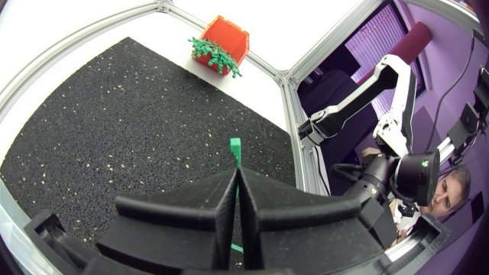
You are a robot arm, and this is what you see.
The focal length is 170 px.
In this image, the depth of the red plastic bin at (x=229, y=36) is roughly 61 centimetres.
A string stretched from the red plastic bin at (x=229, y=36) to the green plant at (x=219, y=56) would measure 28 centimetres.
